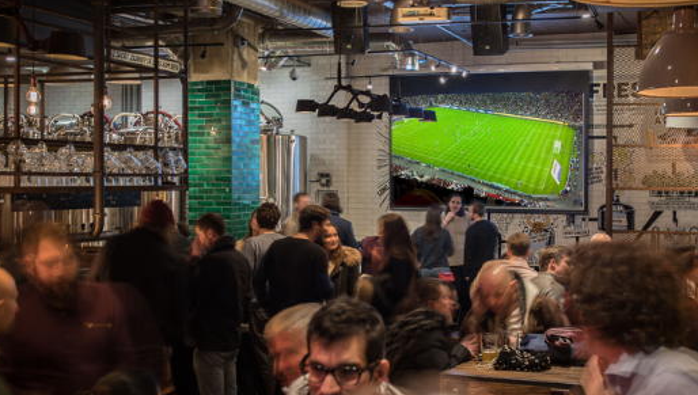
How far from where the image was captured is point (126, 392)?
2.10 meters

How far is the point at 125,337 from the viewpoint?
364cm

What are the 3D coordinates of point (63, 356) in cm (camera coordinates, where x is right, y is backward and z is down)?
(-125, -330, 70)

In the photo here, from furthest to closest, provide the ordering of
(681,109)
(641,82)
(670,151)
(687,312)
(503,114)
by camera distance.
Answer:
(503,114) → (670,151) → (681,109) → (641,82) → (687,312)

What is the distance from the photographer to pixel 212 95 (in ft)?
29.8

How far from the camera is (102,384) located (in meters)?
2.10

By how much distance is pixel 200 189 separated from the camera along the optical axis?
29.8 feet

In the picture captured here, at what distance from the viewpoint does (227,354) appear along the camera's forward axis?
452cm

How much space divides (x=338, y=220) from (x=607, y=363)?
4894 millimetres

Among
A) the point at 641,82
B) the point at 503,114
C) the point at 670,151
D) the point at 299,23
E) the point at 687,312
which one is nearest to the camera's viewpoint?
the point at 687,312

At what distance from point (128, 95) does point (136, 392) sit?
454 inches

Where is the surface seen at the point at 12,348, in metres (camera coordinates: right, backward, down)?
(-1.43, -3.24, 0.65)

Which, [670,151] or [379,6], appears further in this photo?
[379,6]

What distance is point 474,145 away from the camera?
1220cm

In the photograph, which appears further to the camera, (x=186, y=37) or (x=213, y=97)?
(x=213, y=97)

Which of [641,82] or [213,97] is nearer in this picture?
[641,82]

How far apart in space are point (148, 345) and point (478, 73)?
887cm

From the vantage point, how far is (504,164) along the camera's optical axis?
473 inches

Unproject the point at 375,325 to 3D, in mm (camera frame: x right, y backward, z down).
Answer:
(70, -1914, 334)

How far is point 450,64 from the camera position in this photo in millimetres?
10691

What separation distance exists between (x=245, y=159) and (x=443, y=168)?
423 cm

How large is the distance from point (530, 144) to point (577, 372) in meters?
8.21

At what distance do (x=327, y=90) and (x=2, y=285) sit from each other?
9.68m
